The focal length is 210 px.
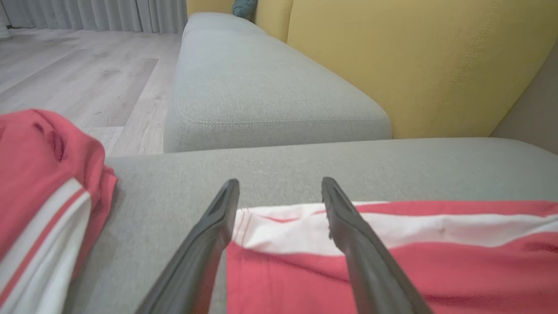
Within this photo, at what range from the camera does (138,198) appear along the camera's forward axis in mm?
195

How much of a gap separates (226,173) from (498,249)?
0.25m

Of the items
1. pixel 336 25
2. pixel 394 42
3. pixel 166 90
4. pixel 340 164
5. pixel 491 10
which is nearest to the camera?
pixel 340 164

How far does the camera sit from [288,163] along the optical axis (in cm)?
26.5

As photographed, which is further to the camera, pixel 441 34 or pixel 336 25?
pixel 336 25

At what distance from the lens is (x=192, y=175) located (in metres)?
0.23

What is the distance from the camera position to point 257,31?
1.37 metres

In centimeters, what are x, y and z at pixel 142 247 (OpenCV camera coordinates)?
(-10.1, 6.0, 15.5)

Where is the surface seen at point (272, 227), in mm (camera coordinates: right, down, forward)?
(-5, 45, 156)

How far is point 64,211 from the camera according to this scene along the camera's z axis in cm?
12.8

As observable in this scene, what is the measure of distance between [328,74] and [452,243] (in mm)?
664

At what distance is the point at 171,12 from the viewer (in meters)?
2.77

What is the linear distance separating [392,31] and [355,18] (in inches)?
7.85

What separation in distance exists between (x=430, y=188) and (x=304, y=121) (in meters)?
0.28

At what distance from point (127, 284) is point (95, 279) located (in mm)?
22

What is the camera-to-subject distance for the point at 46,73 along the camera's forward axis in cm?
133.4

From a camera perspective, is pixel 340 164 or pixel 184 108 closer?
pixel 340 164

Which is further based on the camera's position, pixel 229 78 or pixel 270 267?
pixel 229 78

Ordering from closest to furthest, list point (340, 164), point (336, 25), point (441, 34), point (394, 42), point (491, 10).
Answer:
point (340, 164)
point (491, 10)
point (441, 34)
point (394, 42)
point (336, 25)

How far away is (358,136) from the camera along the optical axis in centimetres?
51.4

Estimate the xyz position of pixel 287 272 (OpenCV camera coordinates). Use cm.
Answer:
(0.5, 7.0, 13.9)

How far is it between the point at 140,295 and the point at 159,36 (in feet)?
11.27

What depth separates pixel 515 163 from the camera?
1.109 feet
